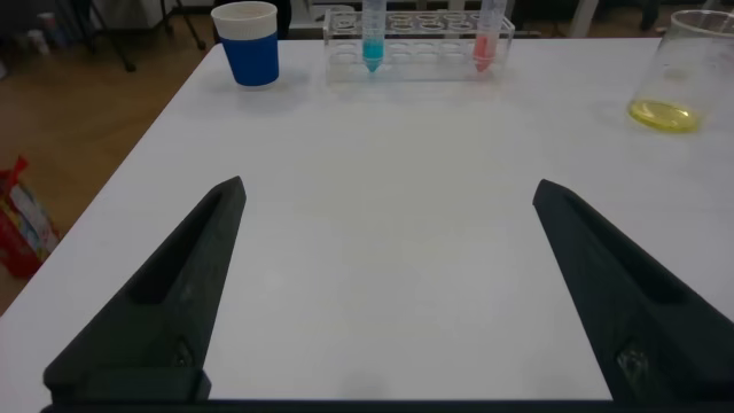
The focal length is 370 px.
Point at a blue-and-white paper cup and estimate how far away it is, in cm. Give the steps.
Location: (246, 22)
Edges: (222, 44), (276, 43)
Span in pixels = √((276 − 222)² + (44 − 43)²) = 54 px
Real span ≈ 6.4 cm
Depth = focal length × real span / span in pixels = 370 × 6.4 / 54 = 43.9 cm
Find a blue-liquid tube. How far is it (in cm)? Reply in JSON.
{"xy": [371, 44], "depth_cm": 46.8}
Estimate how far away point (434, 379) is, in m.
0.221
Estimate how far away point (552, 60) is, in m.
0.562
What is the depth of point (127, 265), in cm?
28.2
